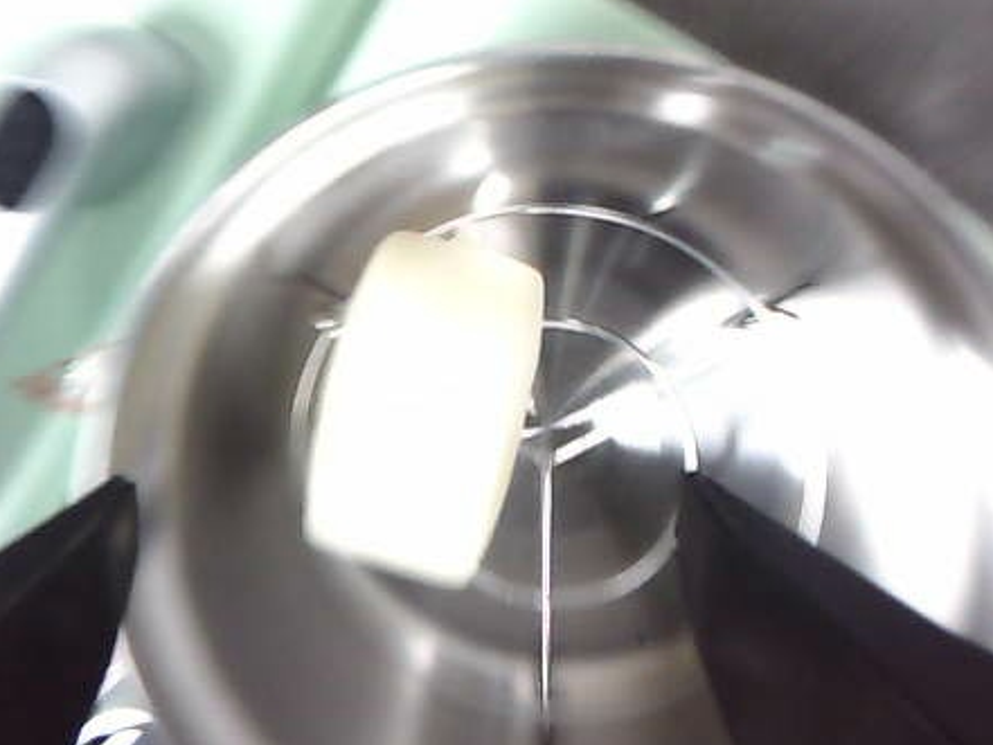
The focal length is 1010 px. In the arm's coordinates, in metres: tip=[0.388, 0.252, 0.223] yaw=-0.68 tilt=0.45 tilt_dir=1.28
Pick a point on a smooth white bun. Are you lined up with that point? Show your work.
Smooth white bun: at (422, 406)
Going straight down, the gripper lands at: (464, 446)
Error right in the picture ≈ -0.007 m
Error up in the picture ≈ 0.007 m
Picture right, in the arm's axes = (cos(yaw), sin(yaw)) = (cos(-0.68), sin(-0.68)) = (0.778, -0.629)
Picture up, in the arm's axes = (-sin(yaw), cos(yaw)) = (0.629, 0.778)
Move = error right * picture right + error up * picture up = -0.007 * (0.778, -0.629) + 0.007 * (0.629, 0.778) = (-0.001, 0.010) m
Target = tip + move = (0.388, 0.252) + (-0.001, 0.010) = (0.387, 0.262) m
Distance to move = sqrt((-0.001)^2 + 0.010^2) = 0.010 m
Lined up (within 0.02 m)? 0.010 < 0.02, so yes
